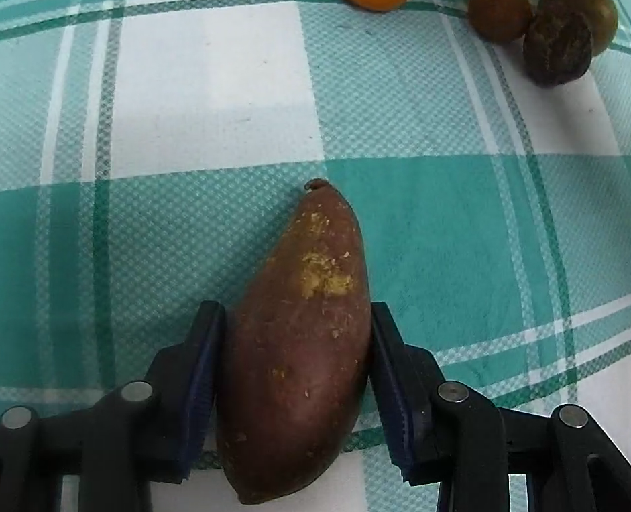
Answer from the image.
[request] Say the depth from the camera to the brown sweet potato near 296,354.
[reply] about 9 cm
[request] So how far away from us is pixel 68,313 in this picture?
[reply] about 12 cm
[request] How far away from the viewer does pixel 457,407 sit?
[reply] about 8 cm
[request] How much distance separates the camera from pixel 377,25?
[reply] about 16 cm
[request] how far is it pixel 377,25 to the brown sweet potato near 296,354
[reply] about 14 cm
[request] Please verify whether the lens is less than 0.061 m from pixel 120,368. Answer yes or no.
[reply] no
